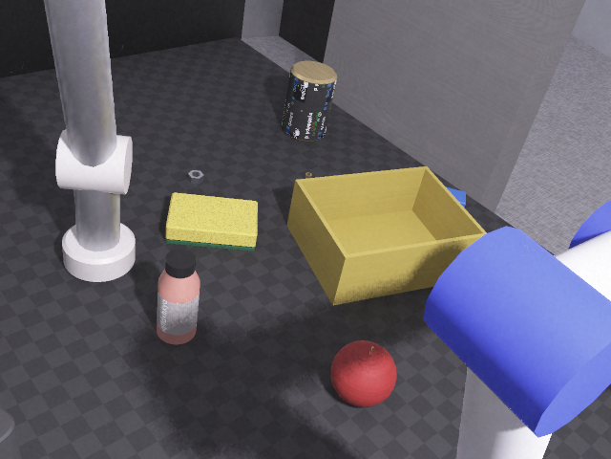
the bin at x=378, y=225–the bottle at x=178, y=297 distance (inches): 14
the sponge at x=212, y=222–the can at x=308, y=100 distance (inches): 12
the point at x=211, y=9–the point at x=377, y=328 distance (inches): 31
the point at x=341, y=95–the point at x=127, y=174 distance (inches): 68
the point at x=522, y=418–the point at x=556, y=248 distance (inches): 97
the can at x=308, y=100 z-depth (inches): 40
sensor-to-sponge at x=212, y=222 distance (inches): 33
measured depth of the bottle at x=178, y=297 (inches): 26
